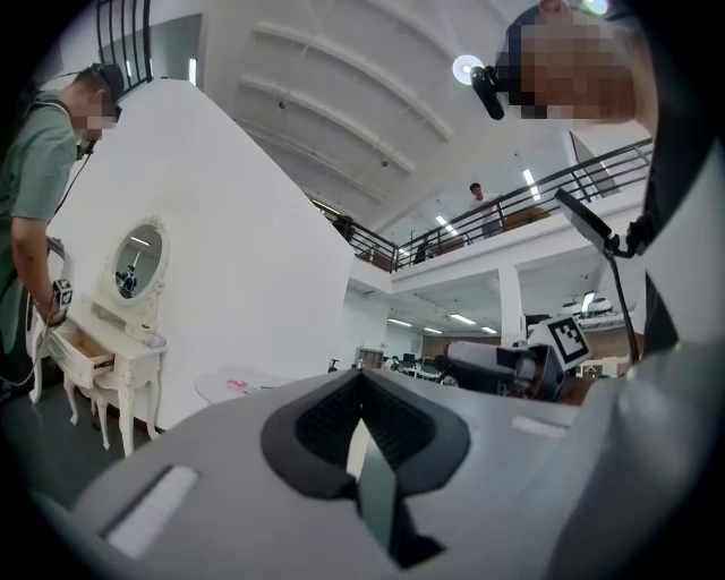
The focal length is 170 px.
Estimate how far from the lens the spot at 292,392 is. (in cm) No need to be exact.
8
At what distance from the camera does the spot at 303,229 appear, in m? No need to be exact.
1.44
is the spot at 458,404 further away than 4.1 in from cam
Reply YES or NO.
NO
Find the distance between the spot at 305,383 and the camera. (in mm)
88
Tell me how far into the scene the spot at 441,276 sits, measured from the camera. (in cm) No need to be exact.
278
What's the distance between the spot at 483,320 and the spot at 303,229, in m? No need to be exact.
6.18
